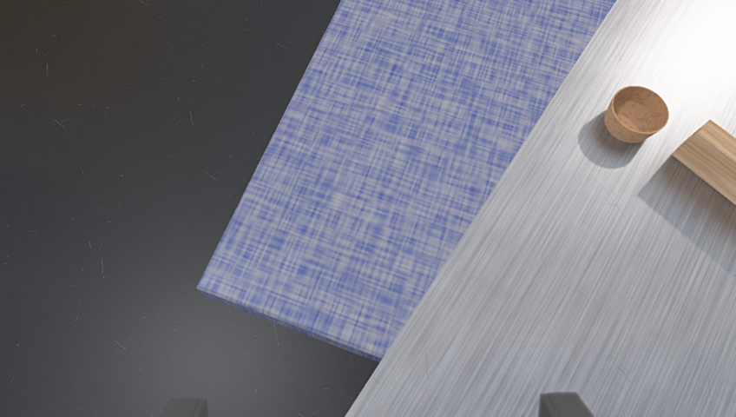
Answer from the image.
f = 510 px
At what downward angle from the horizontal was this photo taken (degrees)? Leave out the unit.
67

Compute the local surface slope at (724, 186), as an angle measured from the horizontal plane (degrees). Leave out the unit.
90

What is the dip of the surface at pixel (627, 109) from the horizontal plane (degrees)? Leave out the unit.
0

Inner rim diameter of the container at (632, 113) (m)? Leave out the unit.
0.036

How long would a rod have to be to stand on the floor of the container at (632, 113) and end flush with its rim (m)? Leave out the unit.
0.013

